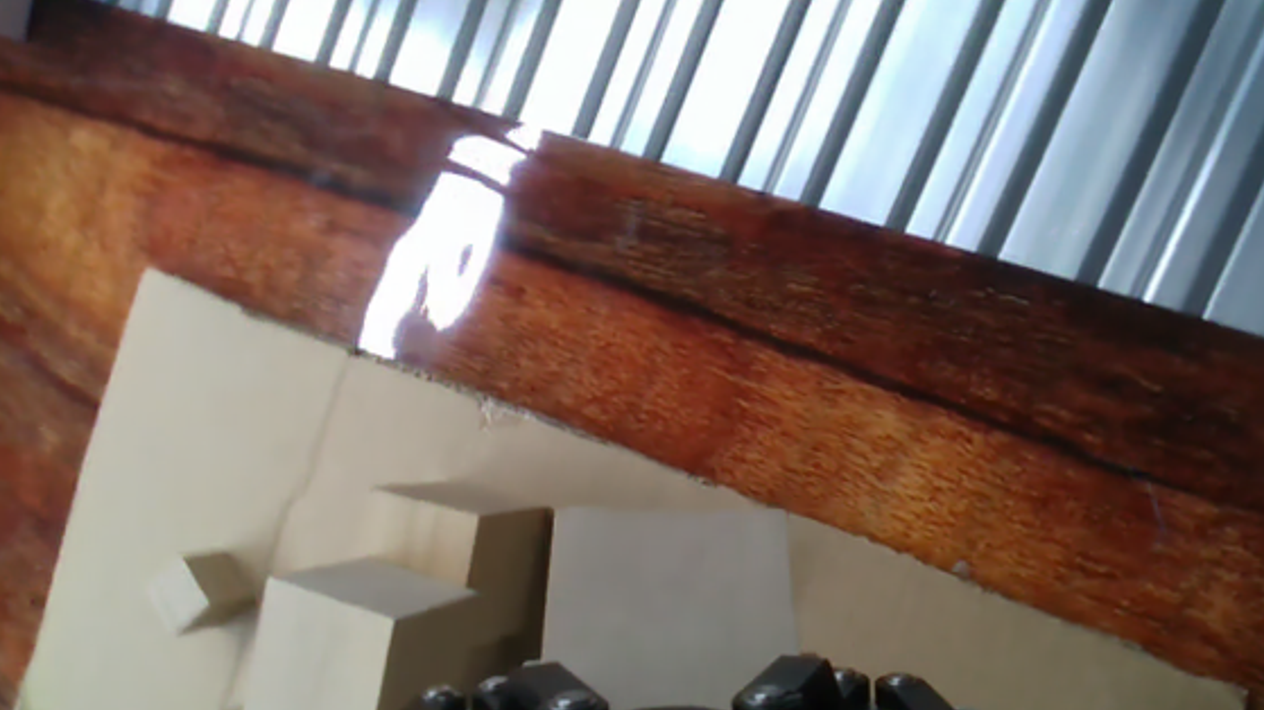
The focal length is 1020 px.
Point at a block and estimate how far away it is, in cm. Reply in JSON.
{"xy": [371, 629], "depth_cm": 37.4}
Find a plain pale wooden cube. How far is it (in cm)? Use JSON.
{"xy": [200, 591], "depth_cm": 51.2}
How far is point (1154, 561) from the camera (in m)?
0.401
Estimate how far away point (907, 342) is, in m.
0.436
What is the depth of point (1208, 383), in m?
0.397
